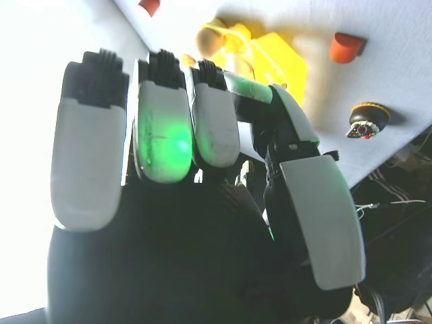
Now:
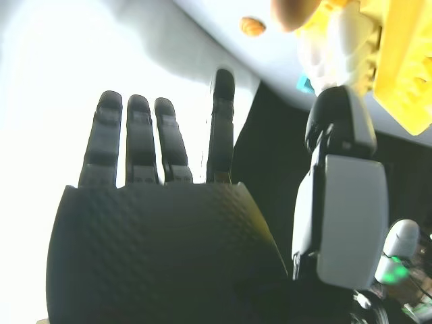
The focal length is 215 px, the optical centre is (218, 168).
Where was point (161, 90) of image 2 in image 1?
hidden
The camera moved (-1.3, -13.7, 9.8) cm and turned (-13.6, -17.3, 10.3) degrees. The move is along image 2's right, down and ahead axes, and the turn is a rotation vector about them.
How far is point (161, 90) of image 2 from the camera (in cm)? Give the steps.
Match in image 1: hidden, so can't triangulate
Depth ≈ 44.9 cm
